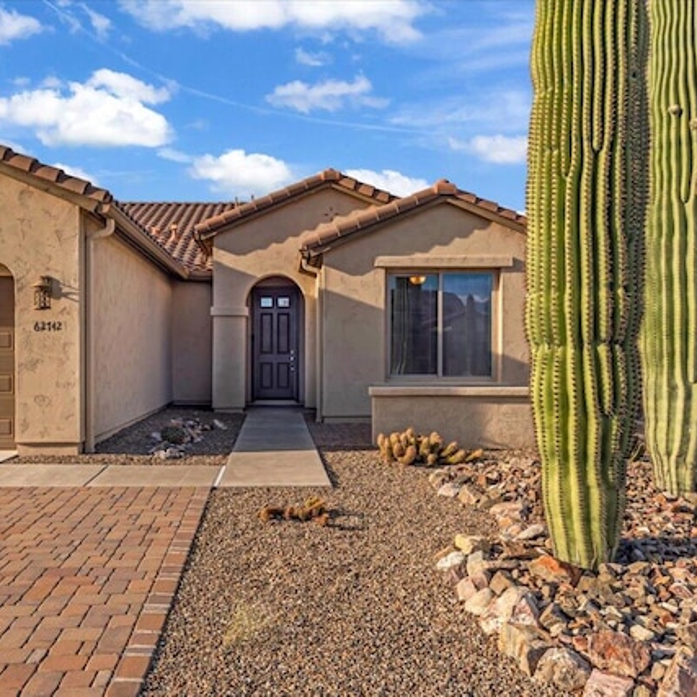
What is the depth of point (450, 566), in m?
4.652
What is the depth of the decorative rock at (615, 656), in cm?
331.6
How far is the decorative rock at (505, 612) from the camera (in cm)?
384.0
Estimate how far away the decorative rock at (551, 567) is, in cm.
435.2
